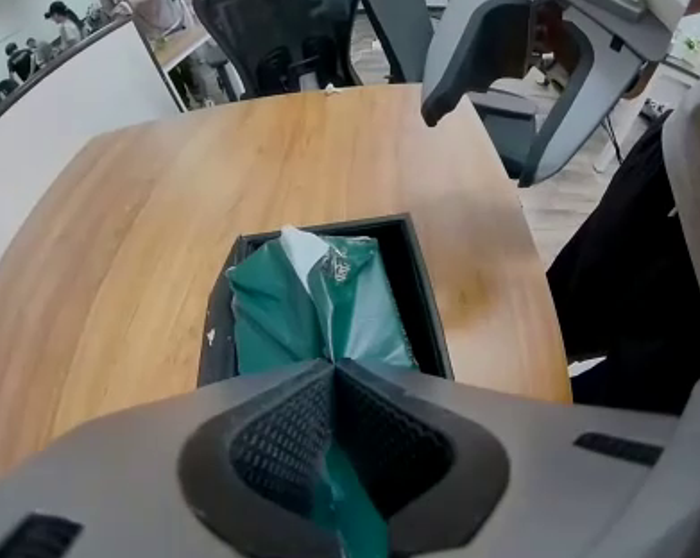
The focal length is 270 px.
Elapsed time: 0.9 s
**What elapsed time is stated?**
0.9 s

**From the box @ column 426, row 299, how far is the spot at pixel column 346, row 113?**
0.39 m

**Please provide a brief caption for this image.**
Gripper handling a green package

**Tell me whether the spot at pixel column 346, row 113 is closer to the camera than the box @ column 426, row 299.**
no

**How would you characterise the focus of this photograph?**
Somewhat soft and slightly blurry

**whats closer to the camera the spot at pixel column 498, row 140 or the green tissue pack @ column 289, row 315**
the green tissue pack @ column 289, row 315

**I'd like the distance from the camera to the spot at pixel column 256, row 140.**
0.40 m

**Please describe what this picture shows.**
A gripper holds a crinkled green package at a dark open box on a wooden table, with office chairs and people in the background.

